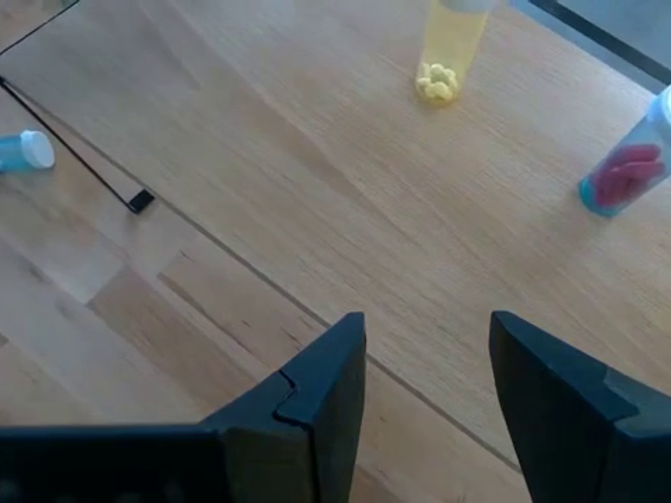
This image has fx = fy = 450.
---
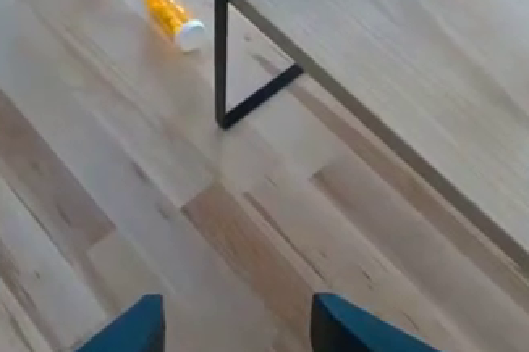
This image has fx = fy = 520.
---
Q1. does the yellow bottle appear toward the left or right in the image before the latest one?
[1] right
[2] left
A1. 1

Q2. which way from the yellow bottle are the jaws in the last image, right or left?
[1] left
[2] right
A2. 2

